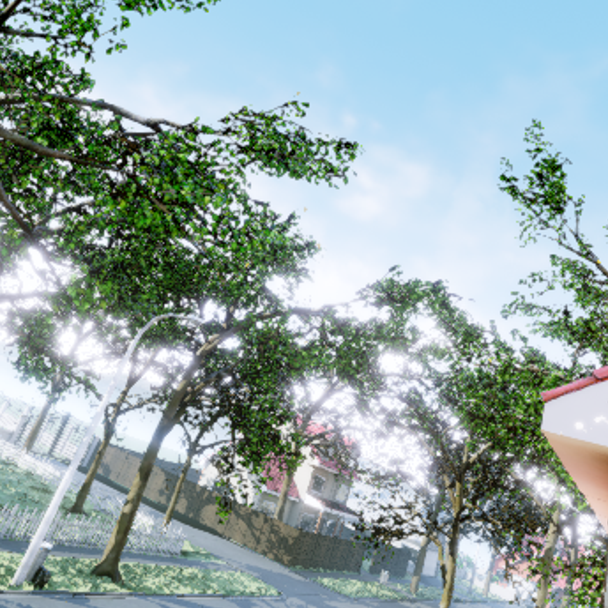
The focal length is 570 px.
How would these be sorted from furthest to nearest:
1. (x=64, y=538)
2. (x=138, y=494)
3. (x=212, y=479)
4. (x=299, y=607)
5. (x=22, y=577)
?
(x=212, y=479)
(x=299, y=607)
(x=64, y=538)
(x=138, y=494)
(x=22, y=577)

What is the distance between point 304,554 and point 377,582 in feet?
32.1

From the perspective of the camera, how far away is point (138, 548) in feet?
90.4

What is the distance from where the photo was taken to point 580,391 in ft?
14.2

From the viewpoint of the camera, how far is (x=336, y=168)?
13.5 meters

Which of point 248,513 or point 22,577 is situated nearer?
point 22,577

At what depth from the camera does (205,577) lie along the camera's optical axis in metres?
27.8

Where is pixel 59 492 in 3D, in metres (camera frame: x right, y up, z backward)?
(-7.40, -5.44, -18.83)

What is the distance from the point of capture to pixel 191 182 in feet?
30.3

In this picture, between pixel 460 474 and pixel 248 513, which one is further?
pixel 248 513

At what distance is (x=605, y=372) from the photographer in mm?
4292

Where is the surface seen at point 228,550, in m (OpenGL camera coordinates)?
(-4.41, -14.29, -37.52)

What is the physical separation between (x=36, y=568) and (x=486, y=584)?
214 feet

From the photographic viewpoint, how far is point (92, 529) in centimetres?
2518

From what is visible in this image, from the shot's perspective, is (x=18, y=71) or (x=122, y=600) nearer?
(x=18, y=71)

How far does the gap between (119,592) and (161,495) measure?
84.6 ft

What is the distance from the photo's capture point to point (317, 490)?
5153cm

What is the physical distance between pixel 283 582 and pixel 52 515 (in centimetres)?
1883

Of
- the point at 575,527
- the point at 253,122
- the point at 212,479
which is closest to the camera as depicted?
the point at 253,122

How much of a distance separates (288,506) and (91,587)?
30.3m

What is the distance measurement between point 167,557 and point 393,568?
104 ft

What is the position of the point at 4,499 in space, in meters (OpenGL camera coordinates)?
(-13.04, -8.12, -27.23)

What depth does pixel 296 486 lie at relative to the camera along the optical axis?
5038 centimetres
